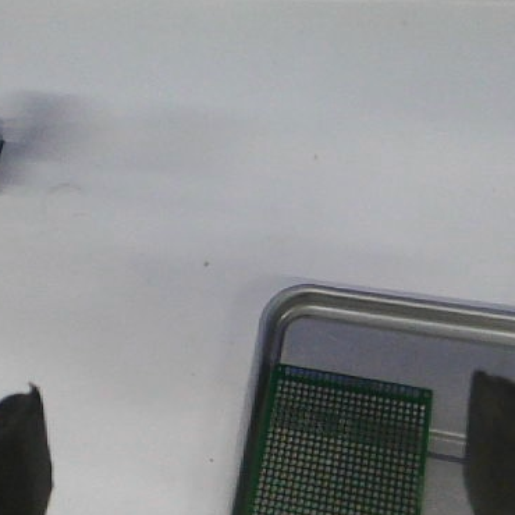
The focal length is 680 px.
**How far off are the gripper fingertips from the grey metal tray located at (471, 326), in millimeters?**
approximately 164 mm

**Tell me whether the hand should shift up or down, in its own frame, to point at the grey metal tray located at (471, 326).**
down

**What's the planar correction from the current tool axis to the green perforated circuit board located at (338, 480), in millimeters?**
right 31 mm, then down 92 mm

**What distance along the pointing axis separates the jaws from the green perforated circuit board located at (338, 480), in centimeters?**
approximately 10.1 cm

